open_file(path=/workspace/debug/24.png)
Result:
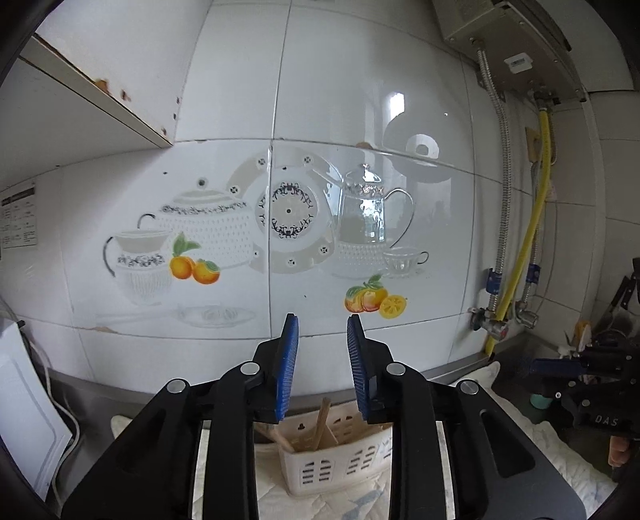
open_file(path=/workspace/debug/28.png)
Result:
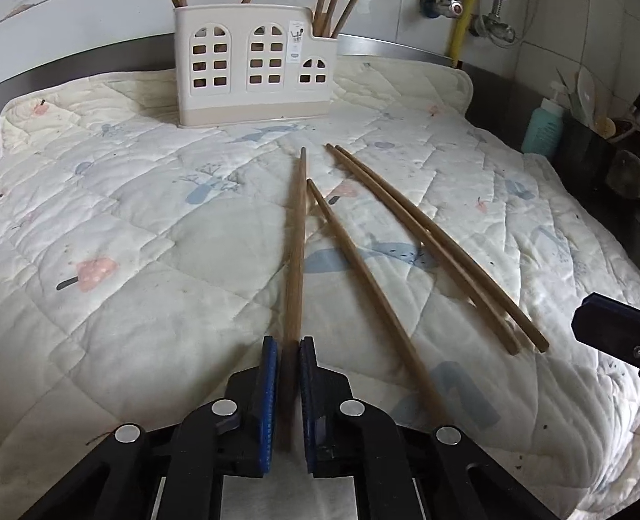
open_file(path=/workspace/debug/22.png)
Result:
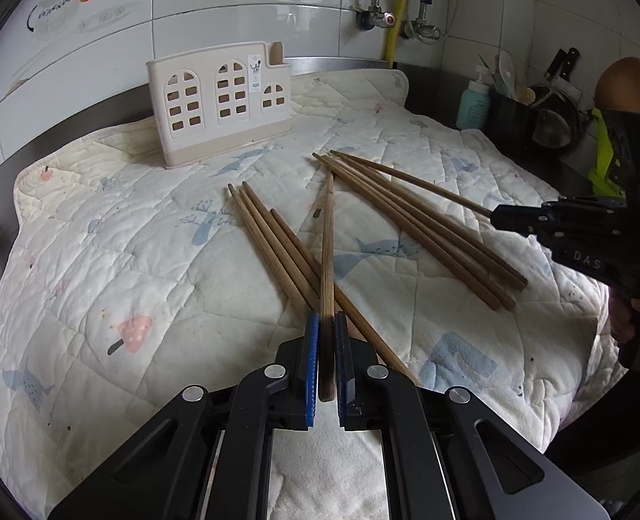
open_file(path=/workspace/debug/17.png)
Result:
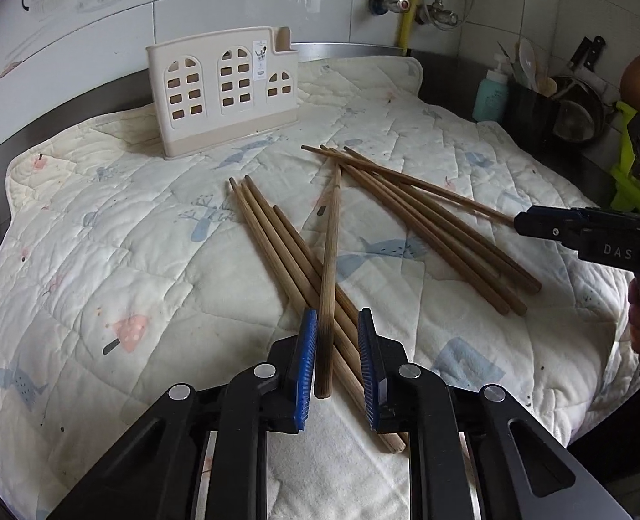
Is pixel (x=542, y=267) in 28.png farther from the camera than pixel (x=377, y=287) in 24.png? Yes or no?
No.
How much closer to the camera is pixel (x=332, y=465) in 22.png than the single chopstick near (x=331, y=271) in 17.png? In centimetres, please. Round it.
7 centimetres.
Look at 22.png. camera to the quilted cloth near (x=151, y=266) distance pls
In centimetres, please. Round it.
17 centimetres.
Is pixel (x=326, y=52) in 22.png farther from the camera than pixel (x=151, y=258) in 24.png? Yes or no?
Yes.
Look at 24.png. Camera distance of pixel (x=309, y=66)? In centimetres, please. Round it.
25 centimetres.
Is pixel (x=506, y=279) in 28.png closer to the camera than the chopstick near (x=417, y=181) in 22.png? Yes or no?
Yes.
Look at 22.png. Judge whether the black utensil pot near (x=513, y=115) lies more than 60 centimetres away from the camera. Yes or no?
No.
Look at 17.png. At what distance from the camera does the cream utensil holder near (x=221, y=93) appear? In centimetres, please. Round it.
27 centimetres.
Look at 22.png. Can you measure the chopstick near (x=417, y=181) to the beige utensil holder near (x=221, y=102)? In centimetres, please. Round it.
25 centimetres.
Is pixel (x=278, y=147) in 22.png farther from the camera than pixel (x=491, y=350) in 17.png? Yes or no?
Yes.
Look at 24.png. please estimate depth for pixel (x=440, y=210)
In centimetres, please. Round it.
34 centimetres.
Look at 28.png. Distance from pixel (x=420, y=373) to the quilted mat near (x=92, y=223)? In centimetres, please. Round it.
21 centimetres.
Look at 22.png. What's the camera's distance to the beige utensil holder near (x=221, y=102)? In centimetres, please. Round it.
27 centimetres.
